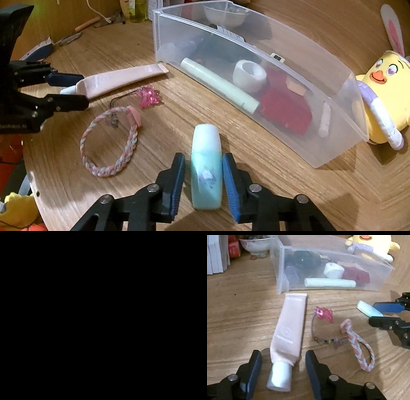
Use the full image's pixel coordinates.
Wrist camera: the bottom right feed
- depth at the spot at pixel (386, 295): 28.3 cm
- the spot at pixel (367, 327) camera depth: 18.5 cm
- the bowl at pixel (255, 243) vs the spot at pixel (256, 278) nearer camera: the spot at pixel (256, 278)
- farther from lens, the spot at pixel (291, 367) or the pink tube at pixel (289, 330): the pink tube at pixel (289, 330)
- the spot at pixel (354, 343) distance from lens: 12.9 cm
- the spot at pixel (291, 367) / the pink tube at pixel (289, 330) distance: 4.3 cm
